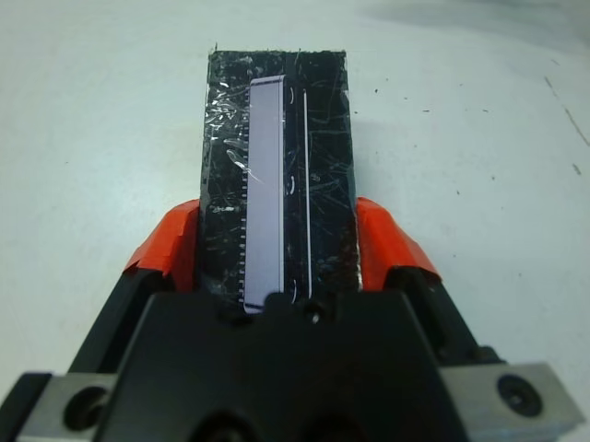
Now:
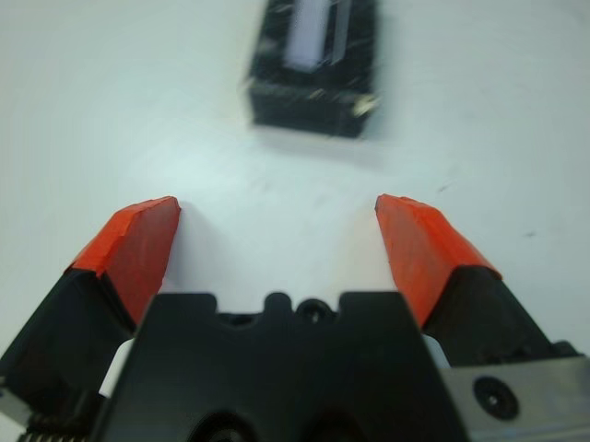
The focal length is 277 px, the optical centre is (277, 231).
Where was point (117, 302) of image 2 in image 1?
on the gripper
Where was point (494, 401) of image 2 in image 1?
on the gripper
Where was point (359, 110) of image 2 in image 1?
moved
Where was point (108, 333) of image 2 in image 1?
on the gripper
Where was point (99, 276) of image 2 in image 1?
on the gripper
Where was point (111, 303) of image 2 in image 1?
on the gripper
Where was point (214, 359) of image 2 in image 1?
on the gripper
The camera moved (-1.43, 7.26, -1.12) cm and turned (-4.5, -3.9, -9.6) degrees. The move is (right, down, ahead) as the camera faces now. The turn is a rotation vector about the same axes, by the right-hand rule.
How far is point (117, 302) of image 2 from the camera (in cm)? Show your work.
Match in image 1: it moves with the camera, so can't triangulate
Depth by eye ≈ 7.9 cm
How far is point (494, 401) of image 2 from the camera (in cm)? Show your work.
Match in image 1: it moves with the camera, so can't triangulate
Depth by eye ≈ 4.8 cm
